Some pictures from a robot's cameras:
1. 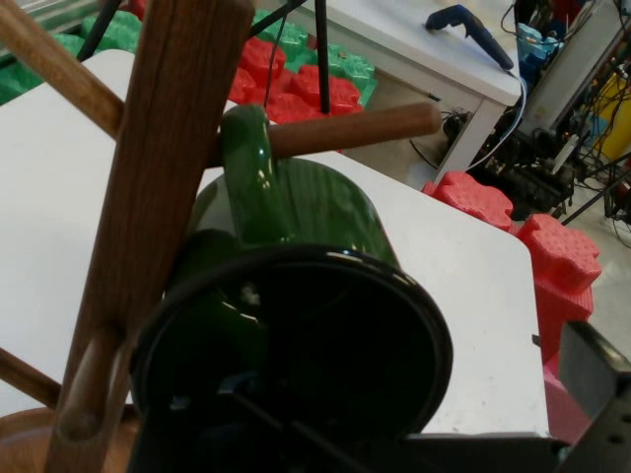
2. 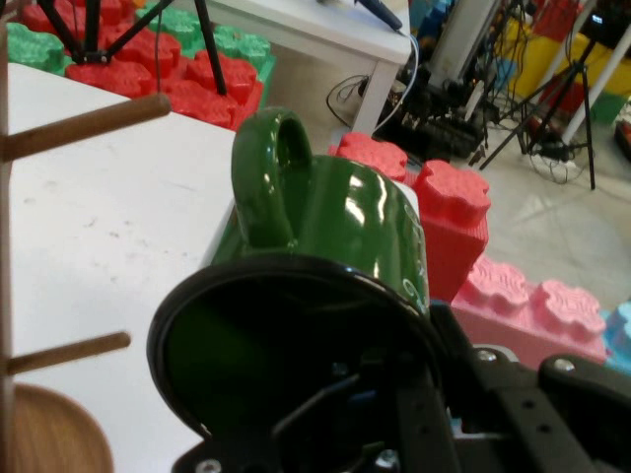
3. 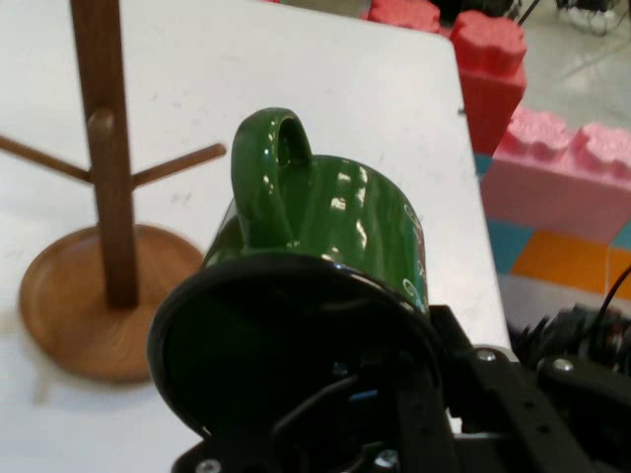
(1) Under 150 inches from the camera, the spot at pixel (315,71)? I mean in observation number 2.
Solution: Yes.
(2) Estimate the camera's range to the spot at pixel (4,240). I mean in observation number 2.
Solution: About 10.0 inches.
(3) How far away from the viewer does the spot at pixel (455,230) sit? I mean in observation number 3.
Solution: About 23.8 inches.
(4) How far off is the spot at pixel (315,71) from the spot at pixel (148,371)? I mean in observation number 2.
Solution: About 89.3 inches.
